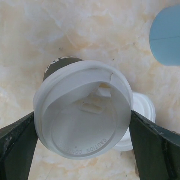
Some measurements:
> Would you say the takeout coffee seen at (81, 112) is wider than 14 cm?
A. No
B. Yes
A
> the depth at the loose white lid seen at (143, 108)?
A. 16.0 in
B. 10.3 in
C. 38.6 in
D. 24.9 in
B
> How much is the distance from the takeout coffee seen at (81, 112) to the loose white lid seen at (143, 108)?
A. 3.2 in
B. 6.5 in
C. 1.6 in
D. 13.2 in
B
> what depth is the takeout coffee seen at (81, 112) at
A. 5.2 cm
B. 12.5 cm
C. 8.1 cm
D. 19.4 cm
B
